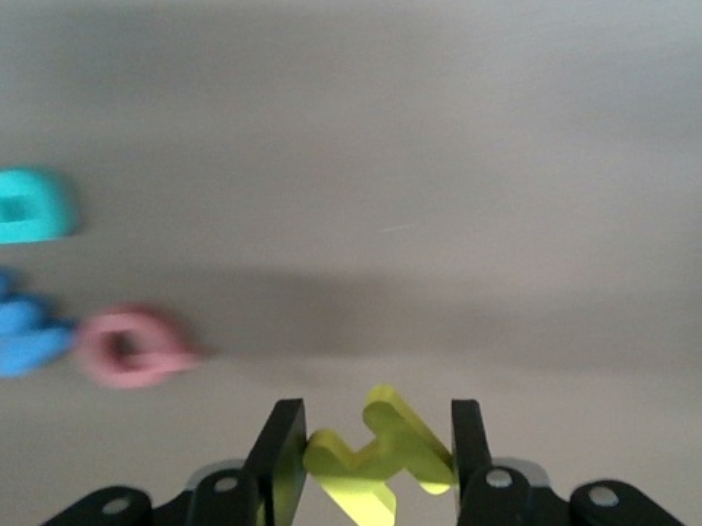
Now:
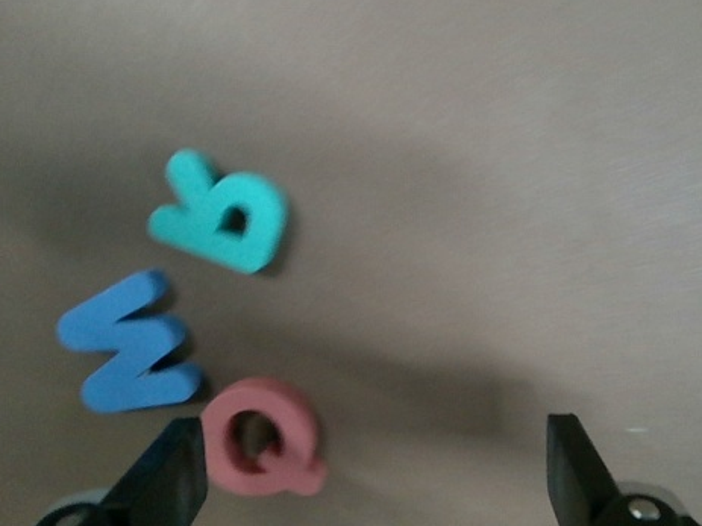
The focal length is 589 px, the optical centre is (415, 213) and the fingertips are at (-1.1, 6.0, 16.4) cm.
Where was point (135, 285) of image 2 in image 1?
out of view
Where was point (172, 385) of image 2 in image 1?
[43, 339]
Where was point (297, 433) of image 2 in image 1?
[156, 333]
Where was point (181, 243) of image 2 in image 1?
out of view
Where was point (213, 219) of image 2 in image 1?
out of view
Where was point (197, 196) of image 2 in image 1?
out of view
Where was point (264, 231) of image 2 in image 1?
[39, 207]
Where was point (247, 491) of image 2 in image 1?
[139, 382]
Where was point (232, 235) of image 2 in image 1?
[16, 219]
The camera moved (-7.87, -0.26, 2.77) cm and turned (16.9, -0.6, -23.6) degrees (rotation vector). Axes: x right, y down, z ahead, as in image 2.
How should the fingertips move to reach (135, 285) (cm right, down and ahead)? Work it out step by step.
Same point in image 1: out of view, so can't triangulate
Depth ≈ 16.2 cm
Right of the camera = (x − centre x) × depth ÷ focal length = (135 − 415) × 16.2 ÷ 589 = -7.7 cm
Down from the camera = (y − centre y) × depth ÷ focal length = (285 − 213) × 16.2 ÷ 589 = 2.0 cm
Offset = (right, down, depth) − fingertips = (-7.7, 2.0, 16.2) − (-1.1, 6.0, 16.4) = (-6.6, -4.0, -0.2) cm
Would the fingertips close on that exact spot? no
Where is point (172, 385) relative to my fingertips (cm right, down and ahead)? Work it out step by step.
Same point in image 1: (43, 339)
Lens distortion: small
With the camera's turn undone = (43, 339) rotated by (-16.9, 0.6, 23.6) degrees = (-31, 353)
Disparity in x = -31 − 172 = -203 px
Pixels from centre = -31 − 415 = -446 px
Depth = (focal length × move right − pixels from centre × move ahead) ÷ disparity = (589 × (-7.87) − (-446) × 2.77) ÷ (-203) = (-4635.43 − (-1235.42)) ÷ (-203) = -3400.01 ÷ (-203) = 16.7 cm
Right of the camera = (x − centre x) × depth ÷ focal length = (172 − 415) × 16.7 ÷ 589 = -6.9 cm
Down from the camera = (y − centre y) × depth ÷ focal length = (385 − 213) × 16.7 ÷ 589 = 4.9 cm
Offset = (right, down, depth) − fingertips = (-6.9, 4.9, 16.7) − (-1.1, 6.0, 16.4) = (-5.8, -1.1, 0.3) cm
Would the fingertips close on that exact spot? no
